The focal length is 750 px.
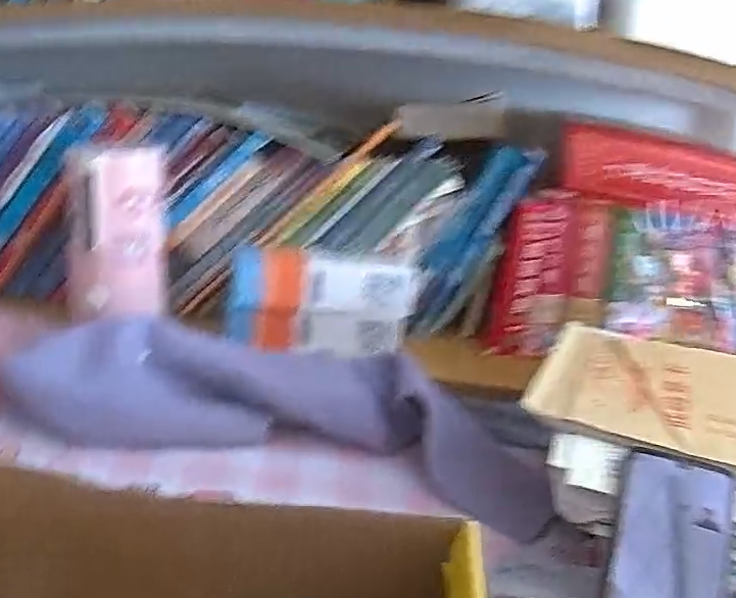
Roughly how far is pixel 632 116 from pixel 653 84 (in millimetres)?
185

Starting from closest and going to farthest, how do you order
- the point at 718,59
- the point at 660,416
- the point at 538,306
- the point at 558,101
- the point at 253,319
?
the point at 660,416, the point at 718,59, the point at 253,319, the point at 538,306, the point at 558,101

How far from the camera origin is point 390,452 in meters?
0.572

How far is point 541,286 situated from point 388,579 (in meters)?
0.428

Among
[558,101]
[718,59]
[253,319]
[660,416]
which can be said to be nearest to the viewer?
[660,416]

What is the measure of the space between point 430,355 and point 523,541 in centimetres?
21.0

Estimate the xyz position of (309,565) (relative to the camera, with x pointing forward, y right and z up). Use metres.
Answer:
(0.302, -0.022, -0.109)

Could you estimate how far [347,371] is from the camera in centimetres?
58.1

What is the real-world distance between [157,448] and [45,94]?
49.3 cm

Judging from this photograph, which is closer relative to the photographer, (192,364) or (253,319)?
(192,364)

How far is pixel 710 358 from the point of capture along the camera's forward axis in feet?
1.736

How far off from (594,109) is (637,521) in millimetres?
503

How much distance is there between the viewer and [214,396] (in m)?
0.559

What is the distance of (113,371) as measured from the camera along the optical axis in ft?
1.740

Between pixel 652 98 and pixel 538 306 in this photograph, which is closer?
pixel 538 306

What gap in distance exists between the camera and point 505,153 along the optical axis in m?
0.663

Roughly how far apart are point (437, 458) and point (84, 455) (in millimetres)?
255

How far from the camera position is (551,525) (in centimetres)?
50.8

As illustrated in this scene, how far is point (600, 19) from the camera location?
1.754 ft

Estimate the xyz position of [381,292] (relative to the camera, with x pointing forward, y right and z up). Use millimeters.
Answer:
(629, 11, 6)

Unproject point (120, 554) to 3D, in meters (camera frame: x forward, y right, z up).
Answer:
(0.304, -0.105, -0.110)

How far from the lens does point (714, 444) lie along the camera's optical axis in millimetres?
438

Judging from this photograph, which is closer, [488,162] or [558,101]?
[488,162]
